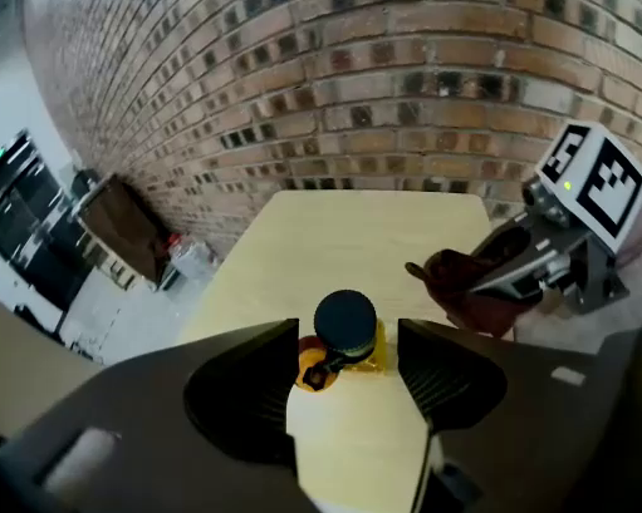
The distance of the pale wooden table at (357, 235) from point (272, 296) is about twenty-two centimetres.
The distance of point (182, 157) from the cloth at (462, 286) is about one hundred centimetres.
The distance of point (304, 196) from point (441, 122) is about forty-one centimetres.
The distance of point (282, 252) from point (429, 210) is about thirty-five centimetres.
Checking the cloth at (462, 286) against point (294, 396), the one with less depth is the cloth at (462, 286).
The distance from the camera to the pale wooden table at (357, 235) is forty centimetres.
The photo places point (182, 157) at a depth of sixty-seven centimetres.
